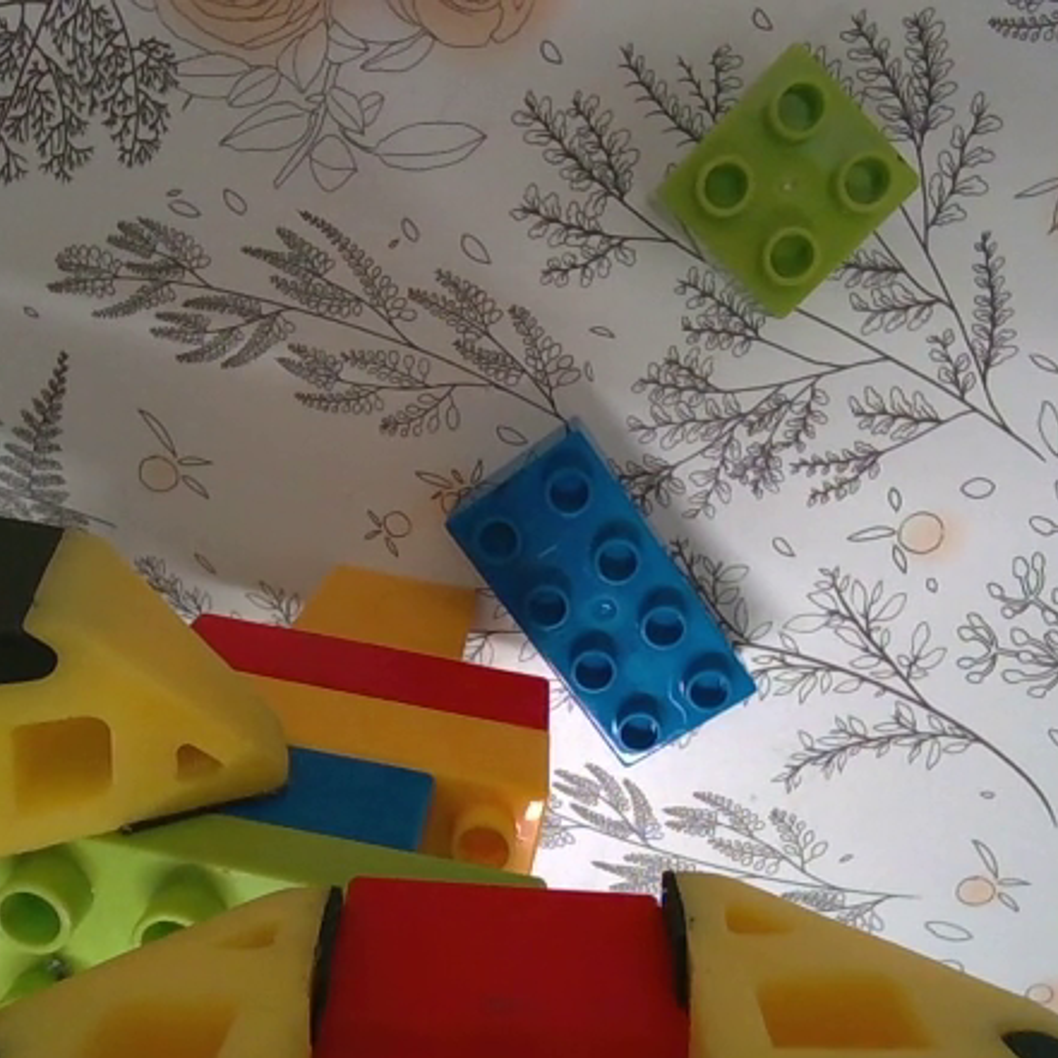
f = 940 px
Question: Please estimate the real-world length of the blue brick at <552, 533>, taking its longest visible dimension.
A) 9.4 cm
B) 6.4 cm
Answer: B

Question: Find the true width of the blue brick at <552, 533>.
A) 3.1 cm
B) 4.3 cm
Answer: A

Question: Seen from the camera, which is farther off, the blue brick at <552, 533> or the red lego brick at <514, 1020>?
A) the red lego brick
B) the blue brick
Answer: B

